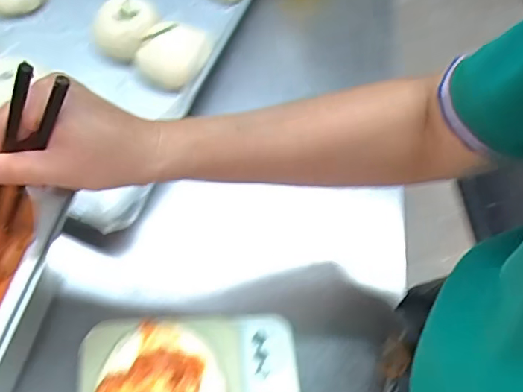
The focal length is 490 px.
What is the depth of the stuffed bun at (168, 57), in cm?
60.3
